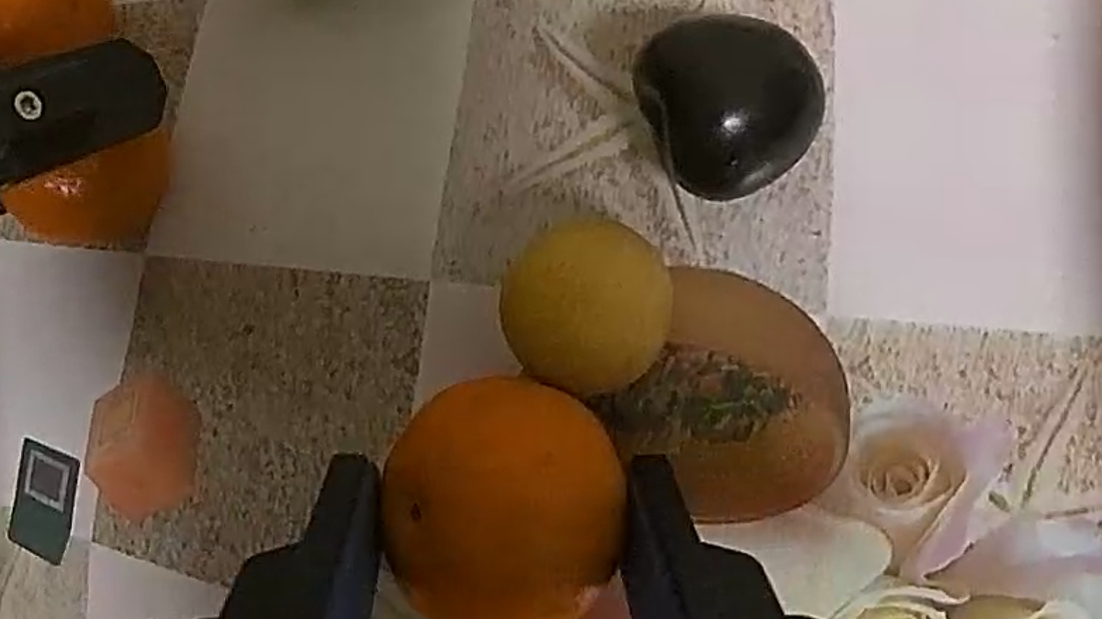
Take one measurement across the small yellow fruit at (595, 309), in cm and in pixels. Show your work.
True size: about 2.5 cm
Edge pixels: (508, 266), (665, 344)
Size in pixels = sqrt((665 - 508)^2 + (344 - 266)^2) = 175 px
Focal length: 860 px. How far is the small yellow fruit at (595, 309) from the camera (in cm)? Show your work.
Depth = focal length * true size / size in pixels = 860 * 2.5 / 175 = 12.3 cm
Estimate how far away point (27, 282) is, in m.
0.178
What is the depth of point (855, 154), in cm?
12.8
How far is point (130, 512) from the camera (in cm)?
15.5
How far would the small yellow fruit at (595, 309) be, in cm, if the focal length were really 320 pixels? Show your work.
Depth = focal length * true size / size in pixels = 320 * 2.5 / 175 = 4.6 cm
